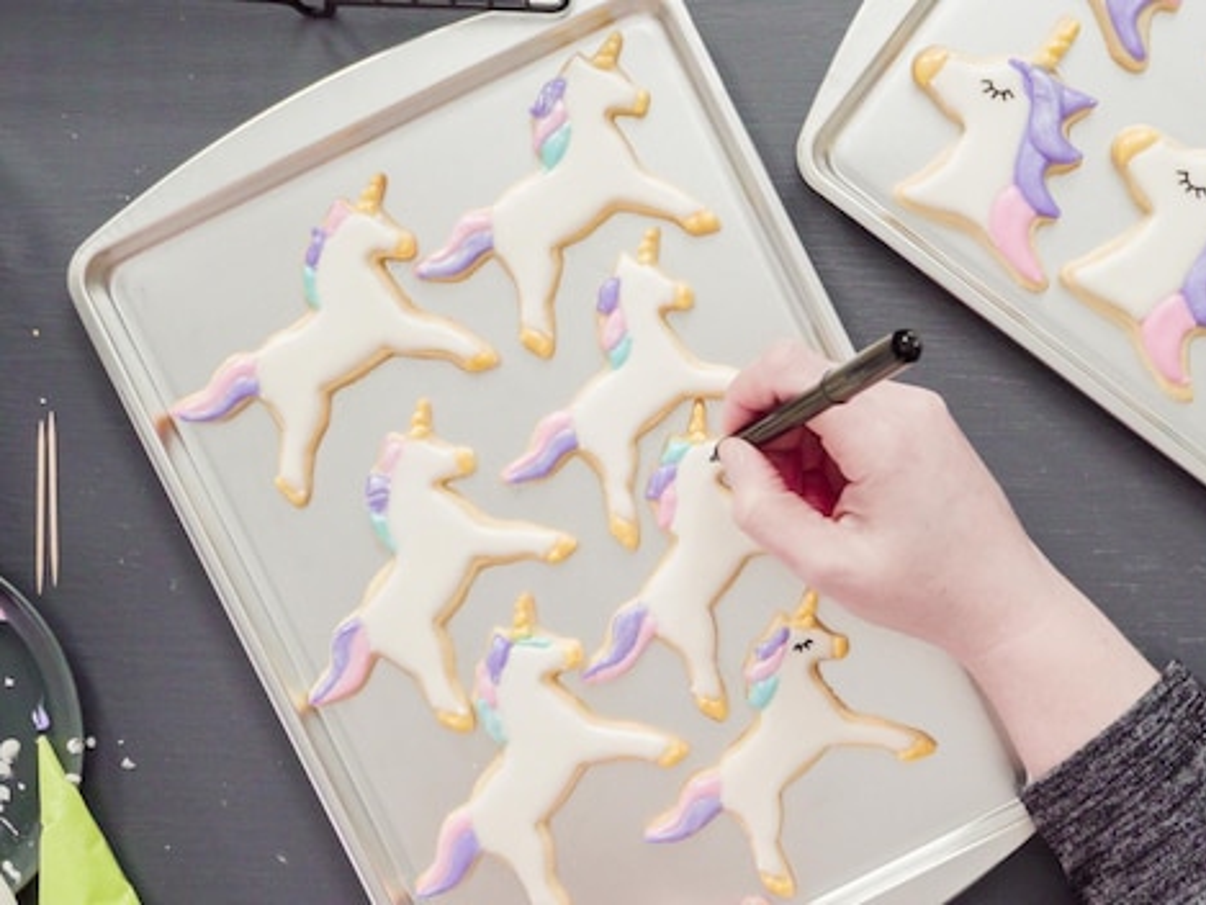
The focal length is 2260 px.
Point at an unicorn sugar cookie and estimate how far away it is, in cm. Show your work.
Location: (333, 338)
Opposite edges: (276, 484), (412, 235)
Size in the image = √((412 − 276)² + (484 − 235)²) = 284 px
Physical size ≈ 10.2 cm
Depth = focal length × physical size ÷ size in the image = 2260 × 10.2 ÷ 284 = 81.2 cm
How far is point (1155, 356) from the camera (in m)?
0.82
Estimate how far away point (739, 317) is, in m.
0.82
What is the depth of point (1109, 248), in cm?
82.6
